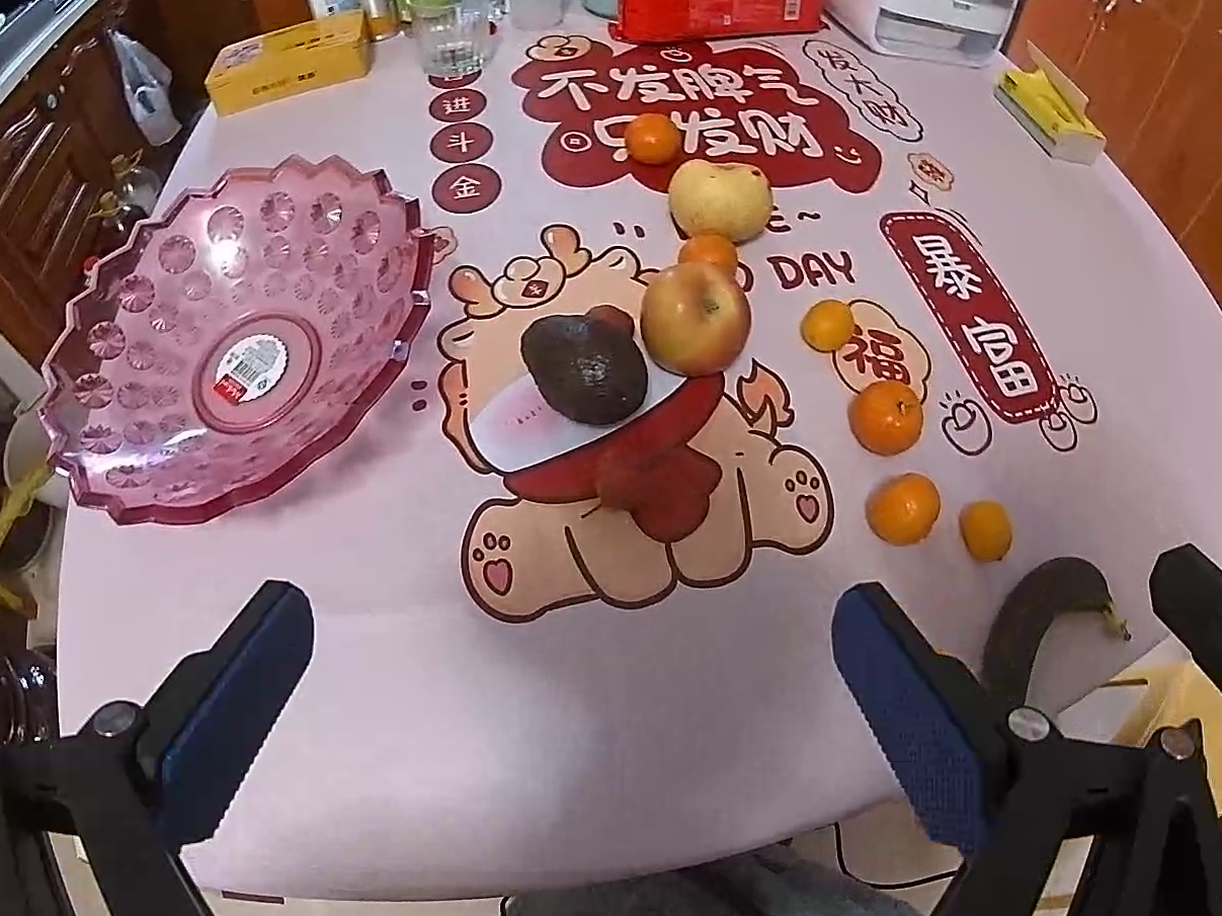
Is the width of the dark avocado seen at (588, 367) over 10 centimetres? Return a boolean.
false
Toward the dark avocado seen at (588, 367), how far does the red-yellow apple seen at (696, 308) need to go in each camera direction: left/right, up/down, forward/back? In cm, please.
left: 5.9 centimetres, down: 3.4 centimetres and back: 1.3 centimetres
